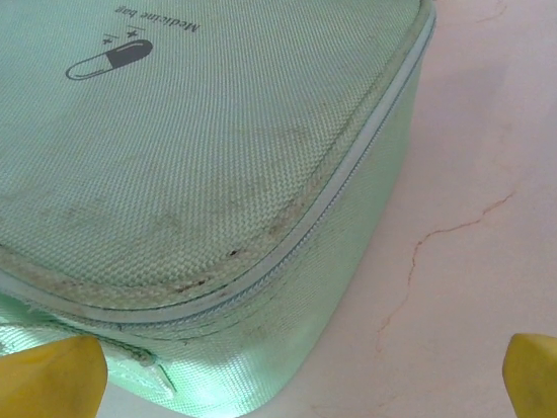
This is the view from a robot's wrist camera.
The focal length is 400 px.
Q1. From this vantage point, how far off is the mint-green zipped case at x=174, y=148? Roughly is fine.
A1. 12 centimetres.

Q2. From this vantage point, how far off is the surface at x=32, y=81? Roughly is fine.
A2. 16 centimetres.

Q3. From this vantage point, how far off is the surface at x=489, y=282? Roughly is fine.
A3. 18 centimetres.

